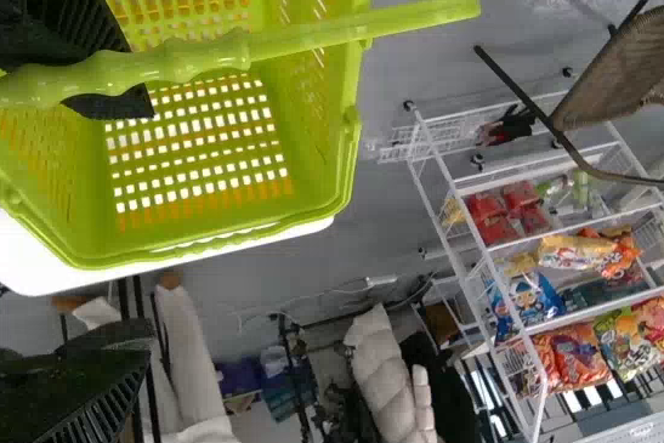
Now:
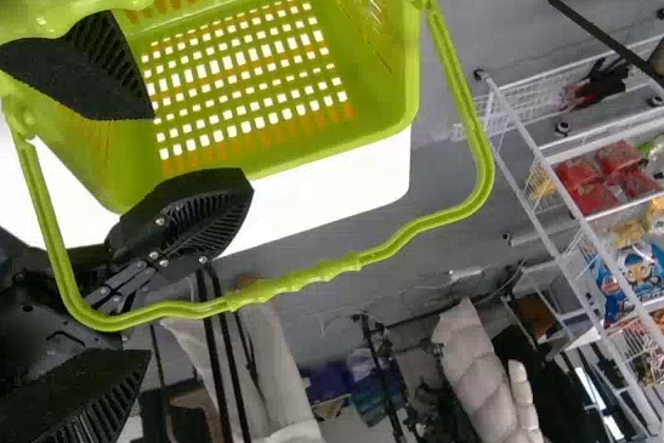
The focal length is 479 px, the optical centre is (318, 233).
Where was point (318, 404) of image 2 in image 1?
[230, 398]
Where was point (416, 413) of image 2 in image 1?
[324, 411]
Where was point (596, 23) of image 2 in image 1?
[512, 72]
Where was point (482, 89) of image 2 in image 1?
[410, 120]
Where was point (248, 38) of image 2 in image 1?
[204, 107]
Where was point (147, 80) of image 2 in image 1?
[107, 135]
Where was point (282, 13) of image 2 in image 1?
[236, 87]
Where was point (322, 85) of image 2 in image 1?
[266, 160]
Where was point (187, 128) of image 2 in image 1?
[143, 185]
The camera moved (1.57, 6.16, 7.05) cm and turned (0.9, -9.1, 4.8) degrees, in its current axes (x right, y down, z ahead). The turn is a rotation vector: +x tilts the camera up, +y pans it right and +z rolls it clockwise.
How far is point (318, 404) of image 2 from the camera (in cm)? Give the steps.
In image 1: (230, 398)
Lens distortion: small
Corrected for the turn = (230, 398) rotated by (-0.9, 9.1, -4.8) degrees = (321, 408)
Disparity in y = 408 - 404 = 4 px, too small to triangulate
Estimated depth ≈ 421.0 cm
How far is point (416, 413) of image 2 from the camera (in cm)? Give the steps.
In image 1: (324, 411)
Lens distortion: small
Corrected for the turn = (324, 411) rotated by (-0.9, 9.1, -4.8) degrees = (417, 418)
Disparity in y = 418 - 413 = 5 px, too small to triangulate
Estimated depth ≈ 304.8 cm
